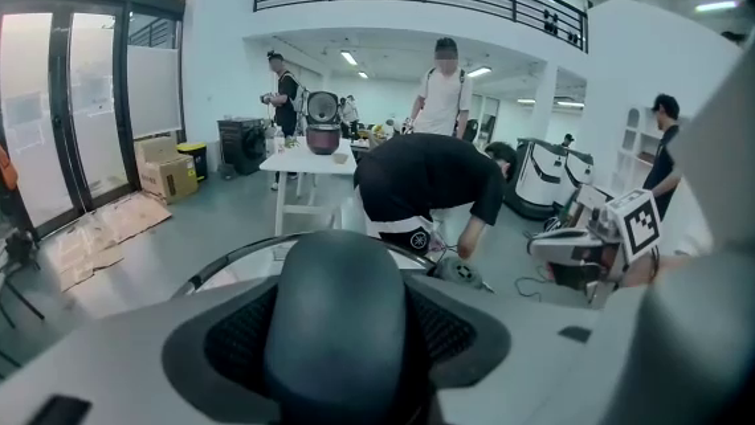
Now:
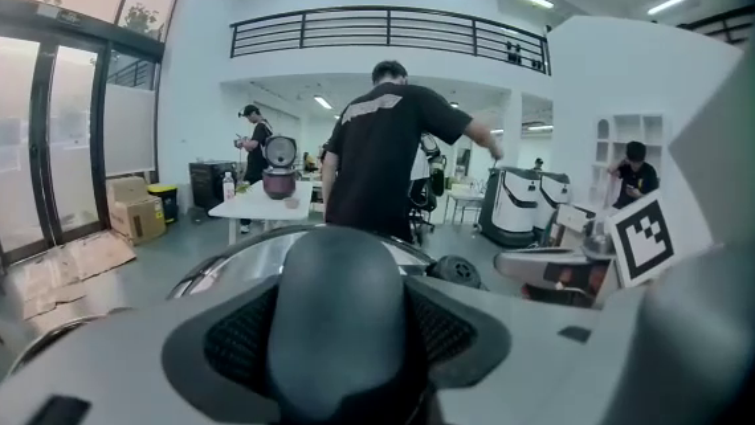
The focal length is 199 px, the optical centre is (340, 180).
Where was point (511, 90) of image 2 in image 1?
[547, 62]
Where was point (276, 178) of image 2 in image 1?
[322, 133]
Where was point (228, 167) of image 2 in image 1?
[256, 124]
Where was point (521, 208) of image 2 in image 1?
[545, 182]
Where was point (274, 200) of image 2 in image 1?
[319, 155]
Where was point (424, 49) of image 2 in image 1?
[461, 9]
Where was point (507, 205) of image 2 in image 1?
[532, 177]
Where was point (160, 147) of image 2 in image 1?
[187, 106]
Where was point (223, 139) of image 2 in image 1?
[249, 95]
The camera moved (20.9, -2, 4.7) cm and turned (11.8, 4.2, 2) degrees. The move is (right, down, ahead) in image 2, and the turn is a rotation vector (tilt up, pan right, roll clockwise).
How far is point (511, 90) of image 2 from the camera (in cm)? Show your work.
Same point in image 1: (547, 62)
Lens distortion: too large to triangulate
Estimated depth ≈ 253.7 cm
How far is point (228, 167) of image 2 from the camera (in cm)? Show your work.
Same point in image 1: (256, 124)
Lens distortion: too large to triangulate
Estimated depth ≈ 286.0 cm
